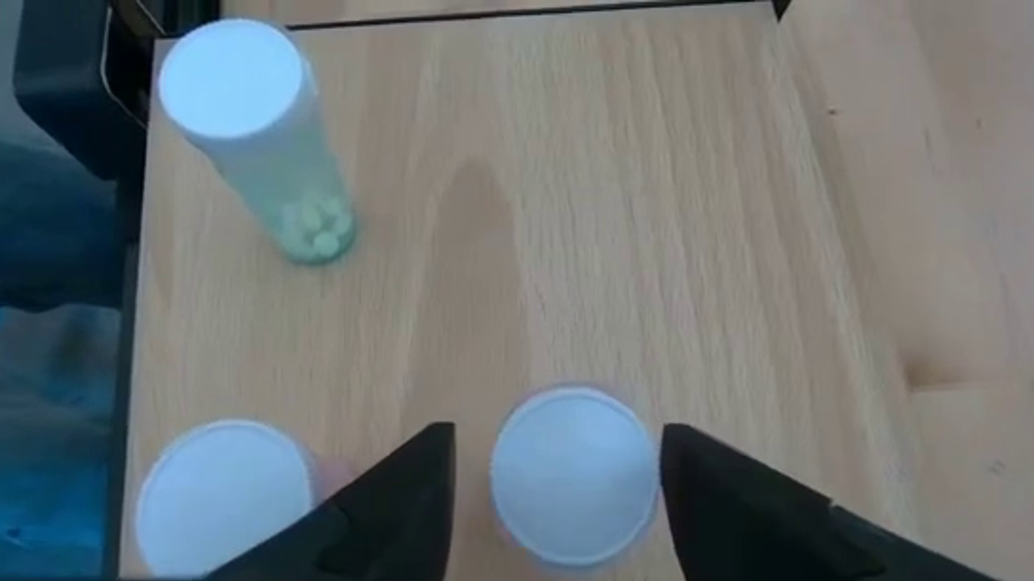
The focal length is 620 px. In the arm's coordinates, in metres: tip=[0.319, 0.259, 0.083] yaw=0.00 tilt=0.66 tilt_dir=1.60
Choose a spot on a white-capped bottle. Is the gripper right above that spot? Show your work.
White-capped bottle: pixel (573, 473)
Going straight down, the gripper lands at: (568, 444)
Error right in the picture ≈ -0.001 m
Error up in the picture ≈ -0.006 m
Picture right, in the arm's axes = (cos(yaw), sin(yaw)) = (cos(0.00), sin(0.00)) = (1.000, 0.000)
Picture up, in the arm's axes = (-sin(yaw), cos(yaw)) = (0.000, 1.000)
Move = error right * picture right + error up * picture up = -0.001 * (1.000, 0.000) + (-0.006) * (0.000, 1.000) = (-0.001, -0.006) m
New position = tip + move = (0.319, 0.259) + (-0.001, -0.006) = (0.318, 0.253) m
Length of the move = sqrt((-0.001)^2 + (-0.006)^2) = 0.006 m
Lined up (within 0.02 m)? 0.006 < 0.02, so yes
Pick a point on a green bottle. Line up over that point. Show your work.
Green bottle: pixel (261, 130)
Going straight down, the gripper lands at: (568, 444)
Error right in the picture ≈ -0.055 m
Error up in the picture ≈ 0.054 m
Picture right, in the arm's axes = (cos(yaw), sin(yaw)) = (cos(0.00), sin(0.00)) = (1.000, 0.000)
Picture up, in the arm's axes = (-sin(yaw), cos(yaw)) = (0.000, 1.000)
Move = error right * picture right + error up * picture up = -0.055 * (1.000, 0.000) + 0.054 * (0.000, 1.000) = (-0.055, 0.054) m
New position = tip + move = (0.319, 0.259) + (-0.055, 0.054) = (0.264, 0.313) m
Length of the move = sqrt((-0.055)^2 + 0.054^2) = 0.077 m
Lined up before moving (within 0.02 m)? 0.077 >= 0.02, so no
